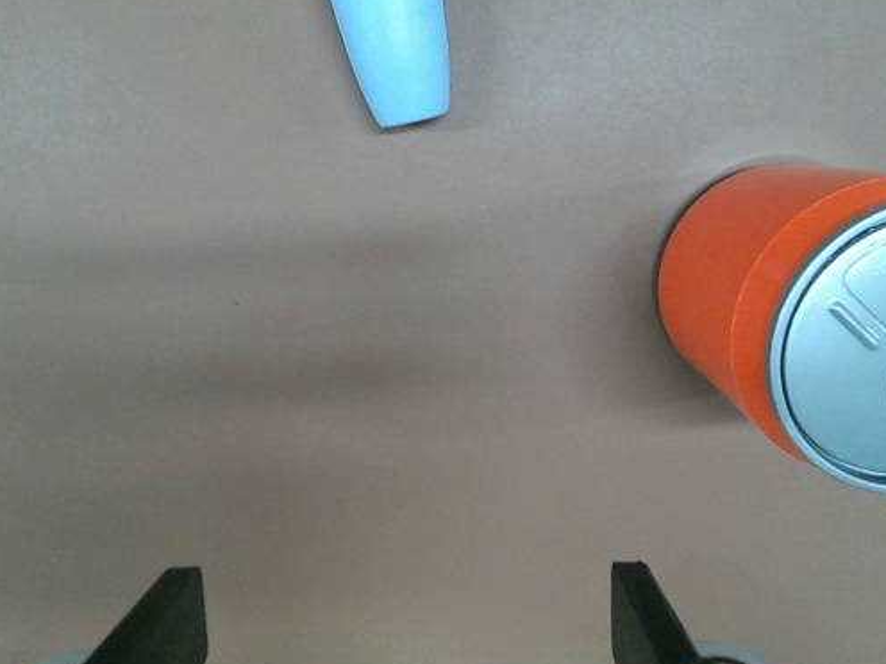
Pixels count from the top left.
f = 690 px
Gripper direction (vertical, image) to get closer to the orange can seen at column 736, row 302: up.
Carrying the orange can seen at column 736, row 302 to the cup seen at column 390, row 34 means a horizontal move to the left in the frame.
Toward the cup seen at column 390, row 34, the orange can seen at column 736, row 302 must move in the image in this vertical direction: up.
